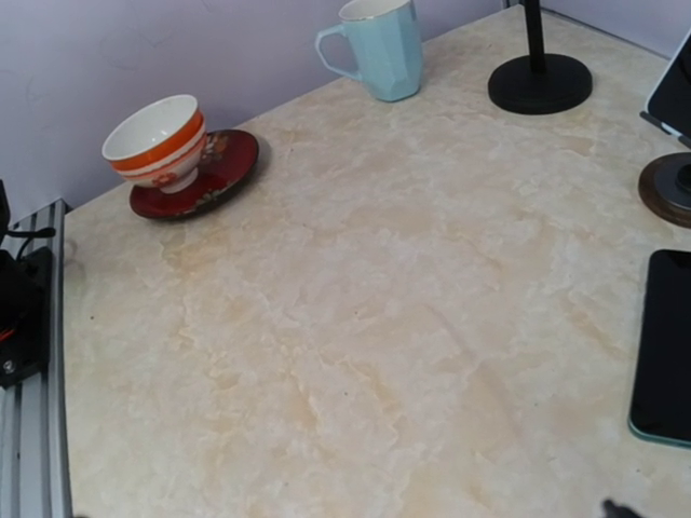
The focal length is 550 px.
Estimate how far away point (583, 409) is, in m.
0.306
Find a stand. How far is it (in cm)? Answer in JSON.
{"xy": [541, 83], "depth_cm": 54.6}
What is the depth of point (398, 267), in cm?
43.5
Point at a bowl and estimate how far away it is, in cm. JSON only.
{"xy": [154, 150], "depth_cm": 52.6}
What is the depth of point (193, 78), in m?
0.689
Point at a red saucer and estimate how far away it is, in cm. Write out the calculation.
Pixel: (231, 153)
Endpoints: (147, 217), (256, 139)
Size in pixels = sqrt((256 - 147)**2 + (217 - 139)**2) = 134 px
Actual size ~ 15.0 cm
Depth = focal length * actual size / size in pixels = 550 * 15.0 / 134 = 61.6 cm
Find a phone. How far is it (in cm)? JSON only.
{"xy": [661, 401], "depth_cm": 28.7}
